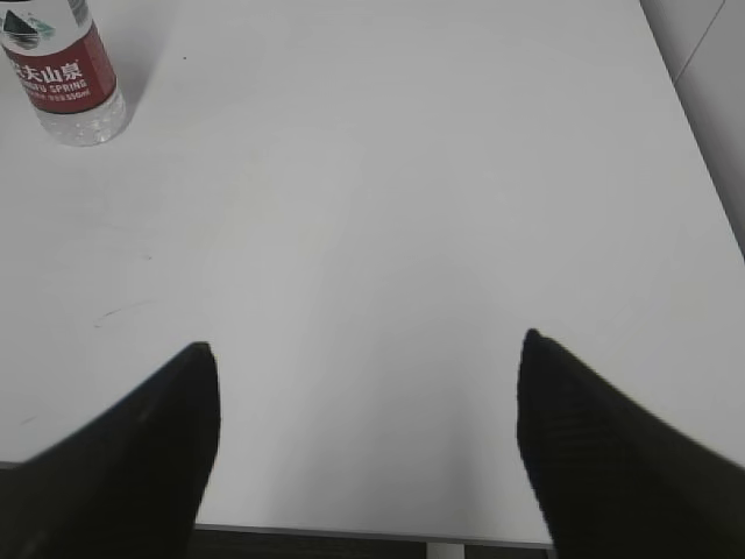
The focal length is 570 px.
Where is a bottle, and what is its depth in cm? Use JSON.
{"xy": [65, 76], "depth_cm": 36.4}
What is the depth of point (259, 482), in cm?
30.2
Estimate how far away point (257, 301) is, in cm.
36.3
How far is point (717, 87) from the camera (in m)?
0.49
